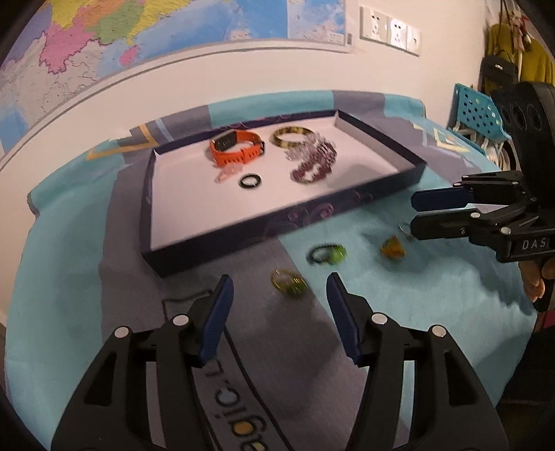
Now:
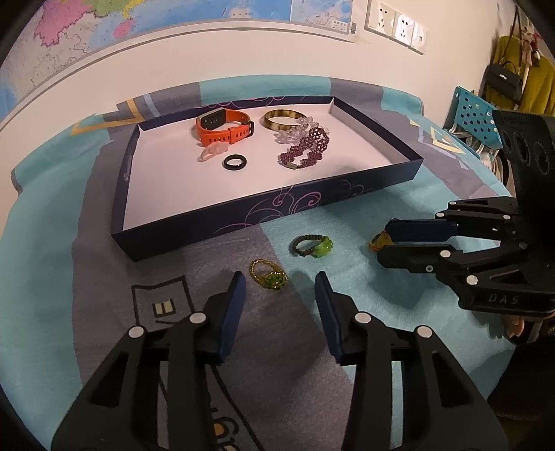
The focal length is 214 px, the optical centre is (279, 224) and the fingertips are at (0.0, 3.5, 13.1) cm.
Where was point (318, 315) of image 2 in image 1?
[332, 317]
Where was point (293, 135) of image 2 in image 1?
[302, 152]
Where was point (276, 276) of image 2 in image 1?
[296, 283]
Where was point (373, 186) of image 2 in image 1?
[381, 194]
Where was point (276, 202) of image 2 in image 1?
[291, 216]
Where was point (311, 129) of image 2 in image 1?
[319, 144]
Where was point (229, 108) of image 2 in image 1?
[239, 129]
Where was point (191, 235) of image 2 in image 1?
[214, 251]
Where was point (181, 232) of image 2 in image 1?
[204, 248]
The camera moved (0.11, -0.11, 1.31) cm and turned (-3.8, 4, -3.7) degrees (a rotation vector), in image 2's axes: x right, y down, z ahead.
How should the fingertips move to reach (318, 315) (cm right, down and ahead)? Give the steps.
In image 1: (332, 317)
Lens distortion: too large to triangulate
Depth ≈ 11.7 cm
Right of the camera ≈ 2.3 cm
Down from the camera ≈ 5.4 cm
From the fingertips = (right, down, depth) - fingertips = (2.3, 5.4, 11.7) - (0.0, 3.5, 13.1) = (2.3, 1.9, -1.4) cm
Would the fingertips close on that exact spot? maybe
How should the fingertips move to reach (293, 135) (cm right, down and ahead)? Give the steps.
In image 1: (302, 152)
Lens distortion: small
Corrected for the turn = (302, 152) rotated by (3.8, -4, 3.7) degrees = (293, 138)
Disparity in y = 138 - 135 = 3 px, too small to triangulate
Depth ≈ 23.1 cm
Right of the camera ≈ 1.7 cm
Down from the camera ≈ -10.2 cm
From the fingertips = (right, down, depth) - fingertips = (1.7, -10.2, 23.1) - (0.0, 3.5, 13.1) = (1.7, -13.7, 10.0) cm
Would the fingertips close on that exact spot? no
